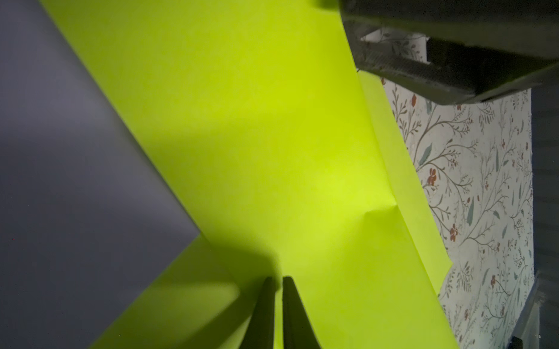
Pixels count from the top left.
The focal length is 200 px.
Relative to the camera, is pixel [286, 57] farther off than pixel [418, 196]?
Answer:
No
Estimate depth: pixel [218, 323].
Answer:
~0.086 meters
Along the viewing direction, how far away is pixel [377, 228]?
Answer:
~0.133 meters
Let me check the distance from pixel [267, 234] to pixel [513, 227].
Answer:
~0.466 meters
